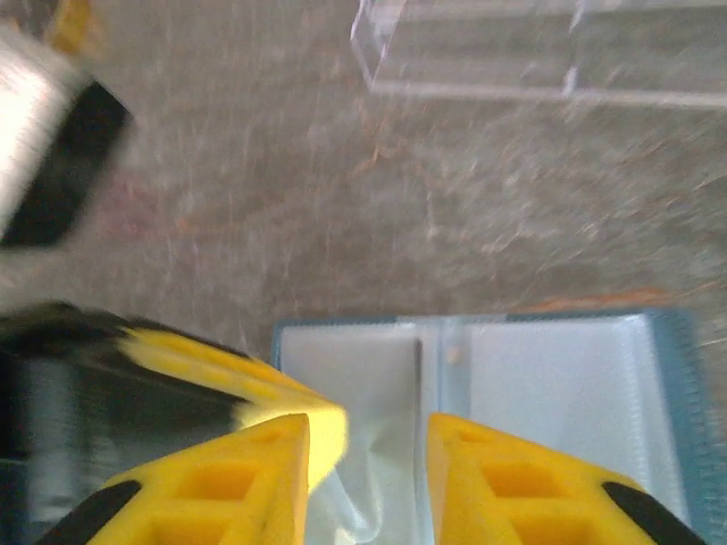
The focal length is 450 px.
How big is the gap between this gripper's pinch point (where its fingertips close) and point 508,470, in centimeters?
3.2

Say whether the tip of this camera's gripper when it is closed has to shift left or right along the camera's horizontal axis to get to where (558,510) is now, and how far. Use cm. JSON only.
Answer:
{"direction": "right", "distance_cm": 2.5}

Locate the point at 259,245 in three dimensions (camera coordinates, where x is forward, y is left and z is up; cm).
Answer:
(22.9, 5.6, 1.2)

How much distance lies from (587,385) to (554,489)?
0.095 meters

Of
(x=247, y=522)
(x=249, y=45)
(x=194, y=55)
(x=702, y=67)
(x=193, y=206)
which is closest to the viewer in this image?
(x=247, y=522)

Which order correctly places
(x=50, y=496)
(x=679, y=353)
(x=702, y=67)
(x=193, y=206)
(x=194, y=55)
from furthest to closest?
(x=194, y=55), (x=193, y=206), (x=702, y=67), (x=679, y=353), (x=50, y=496)

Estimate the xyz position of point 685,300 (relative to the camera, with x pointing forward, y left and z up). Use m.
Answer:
(0.150, -0.108, -0.011)

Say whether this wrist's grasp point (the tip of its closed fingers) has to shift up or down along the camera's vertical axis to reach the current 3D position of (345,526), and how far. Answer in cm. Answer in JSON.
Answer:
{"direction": "down", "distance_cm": 6.0}

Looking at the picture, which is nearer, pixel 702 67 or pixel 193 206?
pixel 702 67

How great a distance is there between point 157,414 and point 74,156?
0.206ft

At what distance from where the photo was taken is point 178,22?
33.2 centimetres

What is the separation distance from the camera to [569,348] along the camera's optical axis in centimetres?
15.6

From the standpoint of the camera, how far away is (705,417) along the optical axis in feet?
0.450

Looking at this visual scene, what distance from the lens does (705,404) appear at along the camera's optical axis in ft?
0.453

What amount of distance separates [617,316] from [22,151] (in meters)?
0.175

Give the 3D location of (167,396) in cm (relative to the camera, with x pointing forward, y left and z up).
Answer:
(9.5, 4.3, -2.7)

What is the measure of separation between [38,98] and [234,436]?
3.05 inches

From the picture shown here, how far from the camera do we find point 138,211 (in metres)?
0.277

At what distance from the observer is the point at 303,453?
85 mm

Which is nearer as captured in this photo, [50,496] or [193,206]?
[50,496]

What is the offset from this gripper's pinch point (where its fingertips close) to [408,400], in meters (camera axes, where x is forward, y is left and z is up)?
(0.079, -0.015, -0.016)

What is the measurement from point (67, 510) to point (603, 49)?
0.241 metres

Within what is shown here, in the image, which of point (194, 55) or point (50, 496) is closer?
point (50, 496)

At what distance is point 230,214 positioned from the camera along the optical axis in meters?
0.245

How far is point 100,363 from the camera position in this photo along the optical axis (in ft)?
0.309

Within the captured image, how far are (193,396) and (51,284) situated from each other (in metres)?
0.255

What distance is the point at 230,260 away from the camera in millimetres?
234
